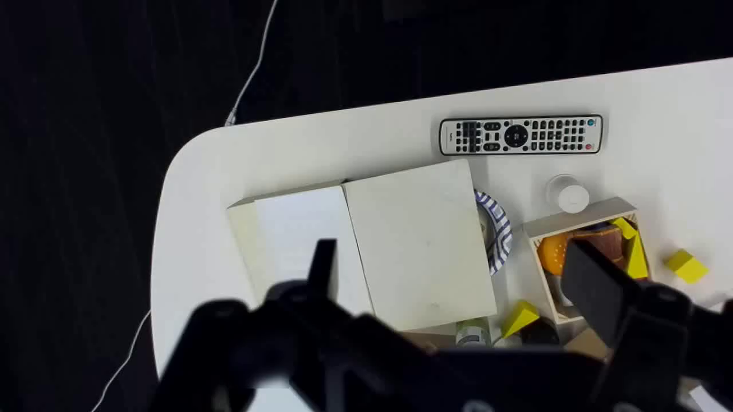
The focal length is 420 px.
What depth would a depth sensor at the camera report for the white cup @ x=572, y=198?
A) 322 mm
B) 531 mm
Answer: B)
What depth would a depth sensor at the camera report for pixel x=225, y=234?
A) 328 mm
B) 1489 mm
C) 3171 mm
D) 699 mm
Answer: D)
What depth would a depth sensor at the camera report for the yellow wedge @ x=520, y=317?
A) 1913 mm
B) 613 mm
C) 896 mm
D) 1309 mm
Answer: B)
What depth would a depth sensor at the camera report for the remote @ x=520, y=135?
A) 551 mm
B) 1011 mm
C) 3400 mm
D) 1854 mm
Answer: A)
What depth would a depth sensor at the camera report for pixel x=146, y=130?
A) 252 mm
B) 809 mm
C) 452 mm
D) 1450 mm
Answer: D)
